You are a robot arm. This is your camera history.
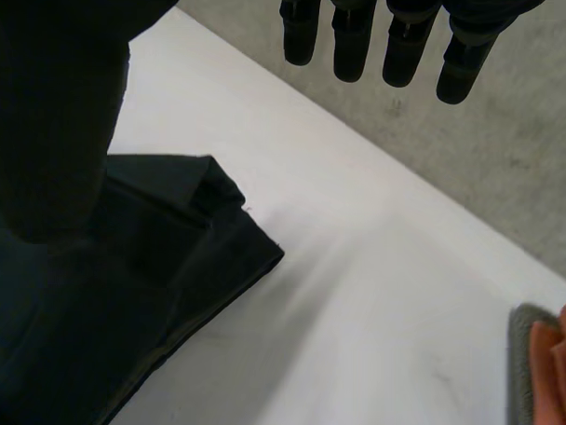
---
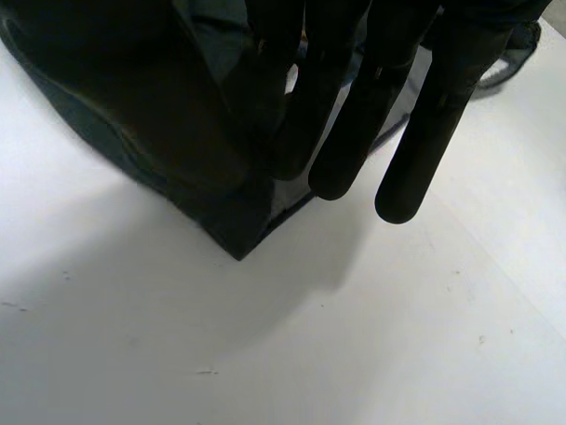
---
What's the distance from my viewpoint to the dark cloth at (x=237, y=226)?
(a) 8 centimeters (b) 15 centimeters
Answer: b
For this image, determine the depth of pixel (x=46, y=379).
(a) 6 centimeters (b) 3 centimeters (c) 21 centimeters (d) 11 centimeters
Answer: d
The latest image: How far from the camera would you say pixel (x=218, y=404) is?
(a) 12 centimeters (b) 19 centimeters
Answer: a
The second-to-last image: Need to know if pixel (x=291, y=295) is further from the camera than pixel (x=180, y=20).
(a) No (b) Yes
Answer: a
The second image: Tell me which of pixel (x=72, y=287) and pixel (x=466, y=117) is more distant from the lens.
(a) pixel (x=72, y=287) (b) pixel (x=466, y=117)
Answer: b
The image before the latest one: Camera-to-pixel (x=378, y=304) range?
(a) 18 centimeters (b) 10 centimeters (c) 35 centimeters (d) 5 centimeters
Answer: c
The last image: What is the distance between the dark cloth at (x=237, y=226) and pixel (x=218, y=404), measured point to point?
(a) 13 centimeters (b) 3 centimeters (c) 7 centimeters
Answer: c
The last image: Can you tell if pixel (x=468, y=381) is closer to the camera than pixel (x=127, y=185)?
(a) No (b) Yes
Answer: a
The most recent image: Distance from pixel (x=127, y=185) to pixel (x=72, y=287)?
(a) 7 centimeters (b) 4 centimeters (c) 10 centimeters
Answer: b
